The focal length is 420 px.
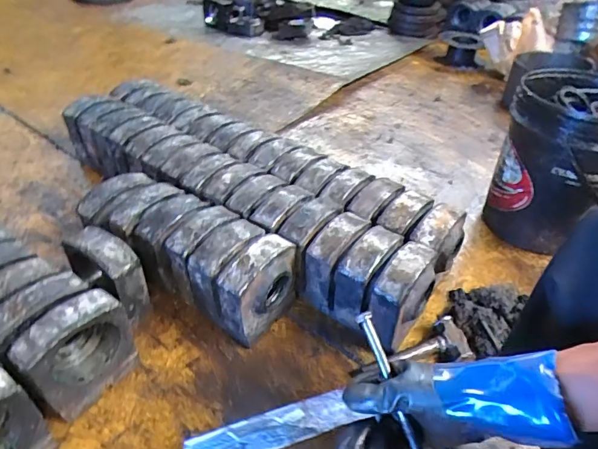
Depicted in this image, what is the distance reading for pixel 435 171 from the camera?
56.15 inches

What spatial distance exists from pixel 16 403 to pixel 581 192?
45.97 inches

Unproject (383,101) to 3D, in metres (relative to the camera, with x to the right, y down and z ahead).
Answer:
(0.383, -0.561, 1.928)

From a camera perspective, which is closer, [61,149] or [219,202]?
[219,202]

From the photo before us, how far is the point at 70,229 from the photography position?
3.706 ft

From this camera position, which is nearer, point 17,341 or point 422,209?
point 17,341

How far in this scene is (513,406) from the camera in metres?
0.374

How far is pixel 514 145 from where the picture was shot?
39.79 inches

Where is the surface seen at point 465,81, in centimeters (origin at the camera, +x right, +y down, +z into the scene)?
(88.7, -75.7, 224.7)

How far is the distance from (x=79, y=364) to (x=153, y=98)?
919 millimetres

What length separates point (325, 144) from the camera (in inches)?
61.57

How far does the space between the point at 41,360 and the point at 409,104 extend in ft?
5.611

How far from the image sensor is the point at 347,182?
1005 mm

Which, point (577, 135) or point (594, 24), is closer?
point (577, 135)

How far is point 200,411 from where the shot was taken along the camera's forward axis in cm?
75.9

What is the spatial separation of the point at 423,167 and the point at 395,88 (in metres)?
0.808

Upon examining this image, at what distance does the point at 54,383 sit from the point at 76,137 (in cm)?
87.9

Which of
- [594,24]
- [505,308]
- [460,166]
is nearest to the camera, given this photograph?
[505,308]

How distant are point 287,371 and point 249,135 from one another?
66.5cm

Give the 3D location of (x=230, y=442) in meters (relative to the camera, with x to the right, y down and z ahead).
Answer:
(-0.074, 0.235, 0.457)

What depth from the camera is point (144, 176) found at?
1.021 m

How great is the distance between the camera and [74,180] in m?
1.323

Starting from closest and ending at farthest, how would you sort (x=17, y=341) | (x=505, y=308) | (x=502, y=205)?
(x=17, y=341) → (x=505, y=308) → (x=502, y=205)
